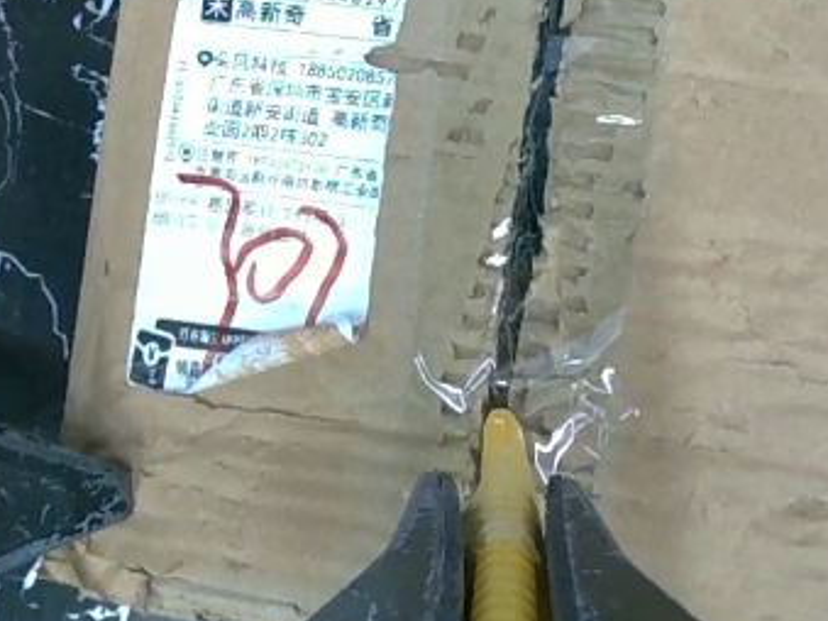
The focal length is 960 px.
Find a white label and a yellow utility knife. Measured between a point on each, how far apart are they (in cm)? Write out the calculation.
White label: at (291, 106), depth: about 20.0 cm
Yellow utility knife: at (506, 583), depth: about 11.5 cm
Gap in the image plane: about 9.4 cm
Depth gap = 20.0 - 11.5 = 8.5 cm
Total distance = sqrt(gap in the image plane^2 + depth gap^2) = sqrt(9.4^2 + 8.5^2) = 12.7 cm
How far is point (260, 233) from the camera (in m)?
0.20
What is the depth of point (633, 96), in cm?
19.5
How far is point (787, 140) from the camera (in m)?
0.20
